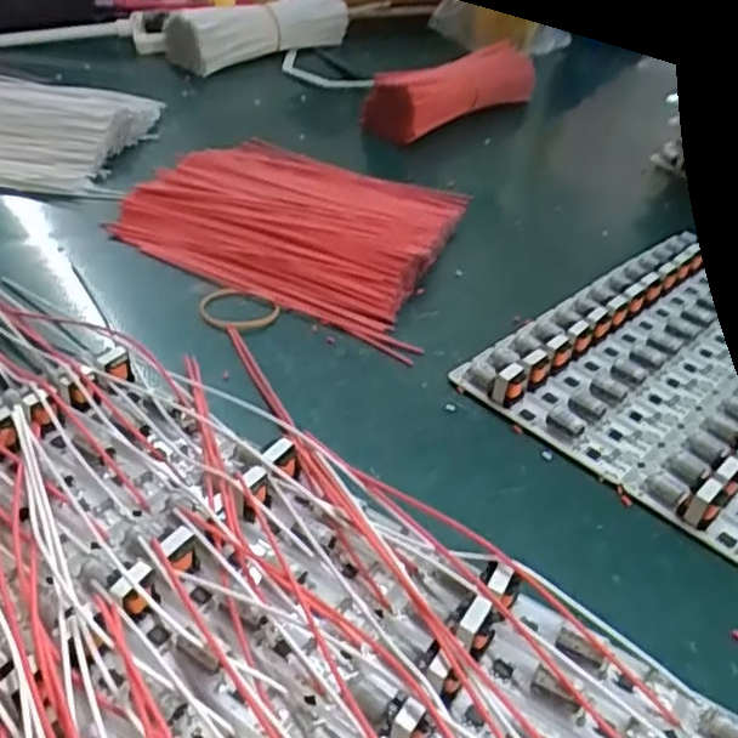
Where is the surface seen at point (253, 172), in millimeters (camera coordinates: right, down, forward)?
(-62, -105, 395)

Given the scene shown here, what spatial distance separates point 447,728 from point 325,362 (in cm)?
15.2

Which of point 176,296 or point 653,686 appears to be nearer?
point 653,686

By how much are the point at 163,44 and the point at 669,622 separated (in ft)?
1.675

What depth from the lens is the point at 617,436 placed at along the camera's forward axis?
26.5 centimetres

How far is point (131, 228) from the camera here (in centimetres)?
34.8

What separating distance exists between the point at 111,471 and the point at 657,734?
6.58 inches

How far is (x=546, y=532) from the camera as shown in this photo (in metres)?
0.229

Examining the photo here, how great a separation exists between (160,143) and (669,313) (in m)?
0.308

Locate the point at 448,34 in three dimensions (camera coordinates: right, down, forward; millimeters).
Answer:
(69, -288, 638)

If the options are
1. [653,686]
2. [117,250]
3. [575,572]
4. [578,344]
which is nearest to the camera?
[653,686]

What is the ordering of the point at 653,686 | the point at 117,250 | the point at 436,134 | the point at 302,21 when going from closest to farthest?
1. the point at 653,686
2. the point at 117,250
3. the point at 436,134
4. the point at 302,21

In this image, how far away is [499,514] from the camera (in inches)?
9.28

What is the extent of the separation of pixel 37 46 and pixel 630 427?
0.492 metres

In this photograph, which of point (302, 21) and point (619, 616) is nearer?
point (619, 616)

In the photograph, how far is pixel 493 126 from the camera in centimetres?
55.4

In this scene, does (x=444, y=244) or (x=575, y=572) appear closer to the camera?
(x=575, y=572)

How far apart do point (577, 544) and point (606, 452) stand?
0.143ft

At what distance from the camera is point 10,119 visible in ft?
1.341

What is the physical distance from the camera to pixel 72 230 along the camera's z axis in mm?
358

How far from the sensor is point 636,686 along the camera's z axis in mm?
189

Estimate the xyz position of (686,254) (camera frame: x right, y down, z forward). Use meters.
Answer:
(0.152, -0.055, 0.353)

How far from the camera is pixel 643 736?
0.590 ft
